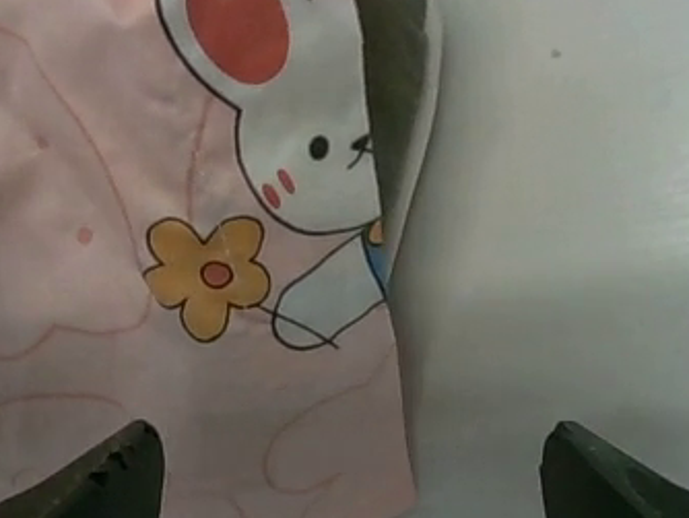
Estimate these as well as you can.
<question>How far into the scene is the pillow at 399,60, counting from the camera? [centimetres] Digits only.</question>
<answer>20.9</answer>
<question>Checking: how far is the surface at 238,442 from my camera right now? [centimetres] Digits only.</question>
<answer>18.1</answer>
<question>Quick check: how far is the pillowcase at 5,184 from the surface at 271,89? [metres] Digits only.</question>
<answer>0.059</answer>
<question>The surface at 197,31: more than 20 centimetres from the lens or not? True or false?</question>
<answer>false</answer>
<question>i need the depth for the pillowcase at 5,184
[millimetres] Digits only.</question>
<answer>167</answer>
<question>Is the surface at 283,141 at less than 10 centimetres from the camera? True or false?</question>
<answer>false</answer>
